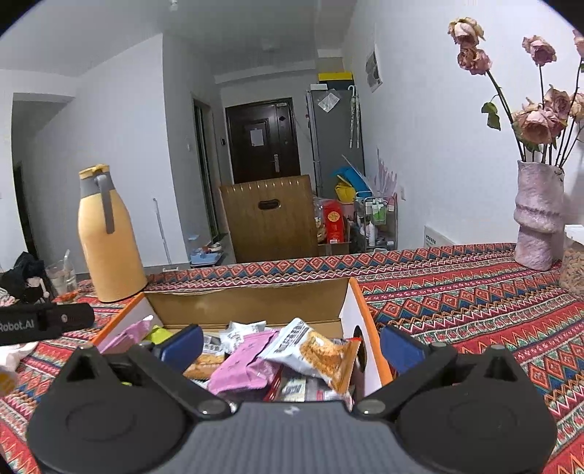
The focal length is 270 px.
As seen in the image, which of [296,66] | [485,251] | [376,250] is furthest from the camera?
[296,66]

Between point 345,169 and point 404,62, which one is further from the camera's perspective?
point 345,169

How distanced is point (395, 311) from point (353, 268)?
0.179 m

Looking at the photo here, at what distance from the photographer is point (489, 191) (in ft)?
2.495

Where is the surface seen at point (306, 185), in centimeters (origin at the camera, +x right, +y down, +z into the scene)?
(5.9, -33.5, 114.0)

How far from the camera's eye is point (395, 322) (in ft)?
1.192

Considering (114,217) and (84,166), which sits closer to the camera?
(114,217)

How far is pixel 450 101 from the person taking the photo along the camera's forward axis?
866 mm

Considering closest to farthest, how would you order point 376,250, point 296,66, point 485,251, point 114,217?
1. point 114,217
2. point 485,251
3. point 376,250
4. point 296,66

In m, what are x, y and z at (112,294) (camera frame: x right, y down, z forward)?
(-0.407, 0.070, 0.511)

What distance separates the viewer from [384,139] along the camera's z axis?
192.9cm

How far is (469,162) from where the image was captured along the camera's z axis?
0.855 m

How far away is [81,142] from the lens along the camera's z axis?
2.212 metres

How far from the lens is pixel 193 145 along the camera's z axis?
2.985 metres

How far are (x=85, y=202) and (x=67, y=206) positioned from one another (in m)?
3.167

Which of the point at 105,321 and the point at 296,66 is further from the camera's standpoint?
the point at 296,66

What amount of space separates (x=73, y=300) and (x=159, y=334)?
1.588 ft

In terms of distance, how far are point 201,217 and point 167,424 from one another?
135.10 inches

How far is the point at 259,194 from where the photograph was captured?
1117mm

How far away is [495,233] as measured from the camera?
2.491 ft

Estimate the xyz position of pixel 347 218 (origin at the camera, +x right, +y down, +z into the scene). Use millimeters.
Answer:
(448, -369, 2188)

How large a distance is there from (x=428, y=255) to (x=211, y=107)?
4.123 m

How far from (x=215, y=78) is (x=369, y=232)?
3747mm
